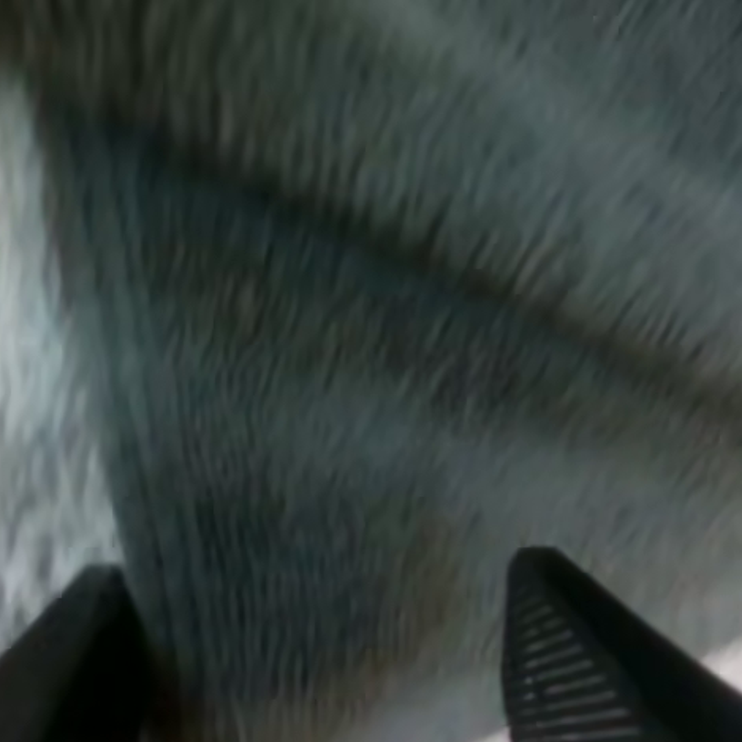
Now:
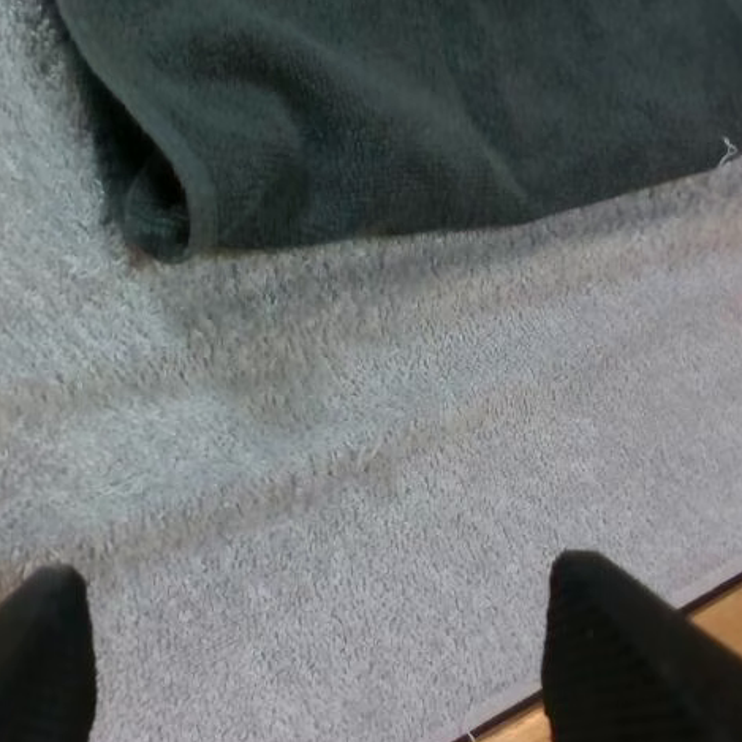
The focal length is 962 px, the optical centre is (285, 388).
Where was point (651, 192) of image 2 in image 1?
out of view
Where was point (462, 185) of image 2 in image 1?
out of view
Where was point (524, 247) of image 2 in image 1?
out of view
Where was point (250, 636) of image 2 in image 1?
out of view
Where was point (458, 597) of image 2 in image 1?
out of view
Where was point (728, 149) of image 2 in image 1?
out of view
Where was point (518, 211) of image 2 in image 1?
out of view
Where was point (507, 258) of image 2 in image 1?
out of view
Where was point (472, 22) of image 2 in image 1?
out of view
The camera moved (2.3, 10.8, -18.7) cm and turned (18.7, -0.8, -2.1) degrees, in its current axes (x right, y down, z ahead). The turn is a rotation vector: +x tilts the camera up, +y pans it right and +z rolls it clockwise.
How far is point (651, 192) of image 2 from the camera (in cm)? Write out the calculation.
Same point in image 1: out of view, so can't triangulate
Estimated depth ≈ 38.3 cm
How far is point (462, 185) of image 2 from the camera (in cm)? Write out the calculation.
Same point in image 1: out of view, so can't triangulate
Estimated depth ≈ 34.0 cm
